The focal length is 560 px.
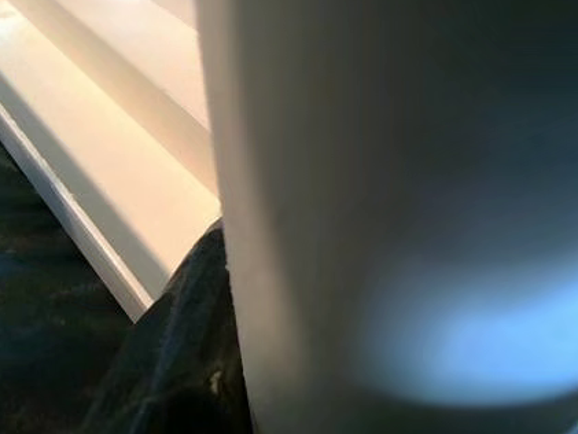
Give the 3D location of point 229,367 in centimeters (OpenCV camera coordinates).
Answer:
(-0.6, 1.6, 6.4)

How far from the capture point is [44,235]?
0.542 feet

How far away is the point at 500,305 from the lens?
58 mm

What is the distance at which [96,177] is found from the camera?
17.1cm

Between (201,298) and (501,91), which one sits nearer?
(501,91)

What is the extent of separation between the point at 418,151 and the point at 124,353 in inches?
1.57

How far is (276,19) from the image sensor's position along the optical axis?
5.1 centimetres

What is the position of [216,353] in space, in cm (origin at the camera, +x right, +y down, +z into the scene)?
(-0.8, 1.5, 6.4)

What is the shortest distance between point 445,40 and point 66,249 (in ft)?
0.459

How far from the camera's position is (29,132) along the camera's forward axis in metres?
0.185

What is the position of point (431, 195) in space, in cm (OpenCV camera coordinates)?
(1.4, -0.2, 5.4)

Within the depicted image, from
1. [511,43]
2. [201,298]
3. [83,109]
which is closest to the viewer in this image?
[511,43]

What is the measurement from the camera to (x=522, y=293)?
5.7 cm

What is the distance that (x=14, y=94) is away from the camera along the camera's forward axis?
0.666 ft

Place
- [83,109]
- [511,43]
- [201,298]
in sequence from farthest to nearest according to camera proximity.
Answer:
[83,109] > [201,298] > [511,43]

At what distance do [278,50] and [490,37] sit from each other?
0.065ft

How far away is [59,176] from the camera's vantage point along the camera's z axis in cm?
17.1

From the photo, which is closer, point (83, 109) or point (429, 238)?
point (429, 238)

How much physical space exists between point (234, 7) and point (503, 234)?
3.5cm

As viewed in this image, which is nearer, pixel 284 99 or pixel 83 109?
pixel 284 99

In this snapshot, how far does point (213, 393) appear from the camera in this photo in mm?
62
